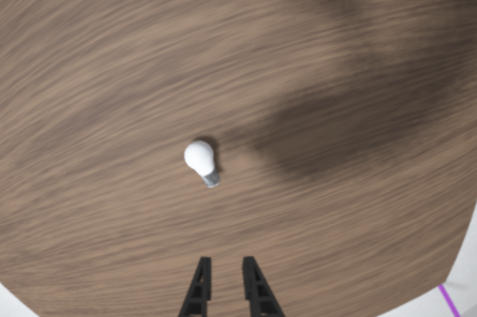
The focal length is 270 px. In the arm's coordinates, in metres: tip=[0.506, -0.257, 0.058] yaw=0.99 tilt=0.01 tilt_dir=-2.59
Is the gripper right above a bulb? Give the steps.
Bulb: at (203, 162)
Where the gripper would land: (220, 164)
Offset right in the image ≈ -0.013 m
Offset up in the image ≈ 0.012 m
Image right, in the arm's axes = (cos(yaw), sin(yaw)) = (cos(0.99), sin(0.99)) = (0.549, 0.836)
Image up, in the arm's axes = (-sin(yaw), cos(yaw)) = (-0.836, 0.549)
Move = offset right * image right + offset up * image up = -0.013 * (0.549, 0.836) + 0.012 * (-0.836, 0.549) = (-0.017, -0.004) m
Goal = tip + move = (0.506, -0.257) + (-0.017, -0.004) = (0.489, -0.261) m
Length of the move = sqrt((-0.017)^2 + (-0.004)^2) = 0.017 m
Lined up (within 0.02 m)? 0.017 < 0.02, so yes
